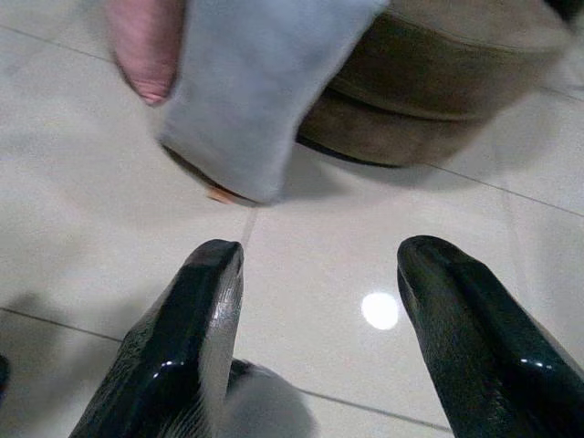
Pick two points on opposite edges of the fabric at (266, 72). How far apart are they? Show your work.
Physical span ≈ 20.7 cm
Endpoints: (187, 28), (314, 99)
Span in pixels = √((314 − 187)² + (99 − 28)²) = 145 px
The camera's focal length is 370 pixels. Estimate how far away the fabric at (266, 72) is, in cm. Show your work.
Depth = focal length × physical span ÷ span in pixels = 370 × 20.7 ÷ 145 = 52.8 cm
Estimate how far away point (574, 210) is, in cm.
92.1
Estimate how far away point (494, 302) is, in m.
0.066
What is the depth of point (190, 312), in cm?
6.4
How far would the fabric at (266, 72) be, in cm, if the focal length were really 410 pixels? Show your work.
Depth = focal length × physical span ÷ span in pixels = 410 × 20.7 ÷ 145 = 58.5 cm
